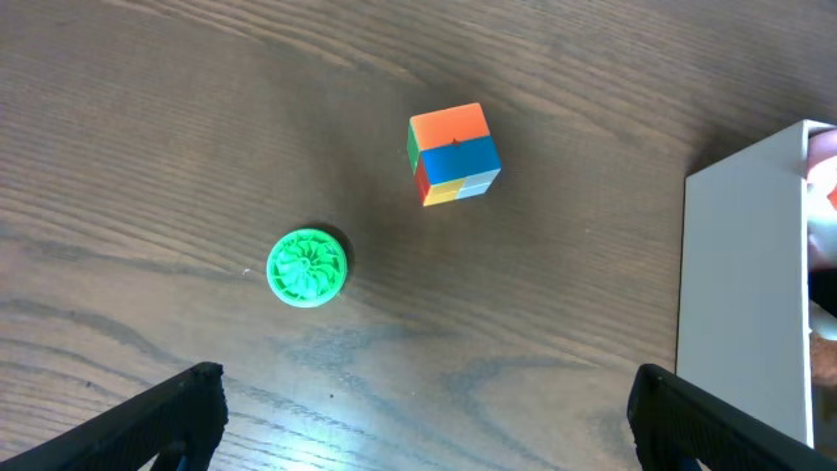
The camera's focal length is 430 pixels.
Centering the tool tip on the green round toy calls for a sideways translation of 0.074 meters to the left.
The left-right offset of the multicoloured cube with respect to the end effector is 0.021 meters to the right.
Depth-wise, along the approach, the multicoloured cube lies in front of the fingers by 0.197 meters.
